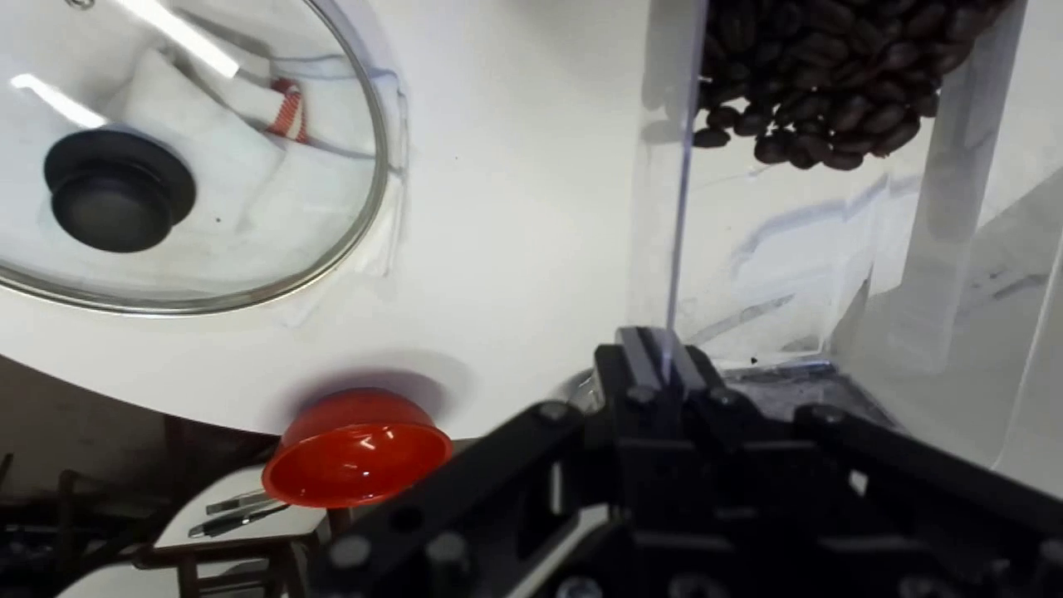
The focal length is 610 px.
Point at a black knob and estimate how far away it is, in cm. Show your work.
Location: (120, 181)
Opposite edges: (119, 130), (119, 252)
Span in the image = 252 − 130 = 122 px
True span ≈ 5.4 cm
Depth = focal length × true span ÷ span in the image = 610 × 5.4 ÷ 122 = 27.0 cm
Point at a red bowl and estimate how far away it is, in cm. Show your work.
Location: (363, 445)
Opposite edges: (281, 500), (418, 407)
Span in the image = √((418 − 281)² + (500 − 407)²) = 166 px
True span ≈ 15.8 cm
Depth = focal length × true span ÷ span in the image = 610 × 15.8 ÷ 166 = 58.1 cm
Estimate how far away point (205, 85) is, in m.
0.281
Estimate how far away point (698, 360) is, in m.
0.146
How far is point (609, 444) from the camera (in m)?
0.120
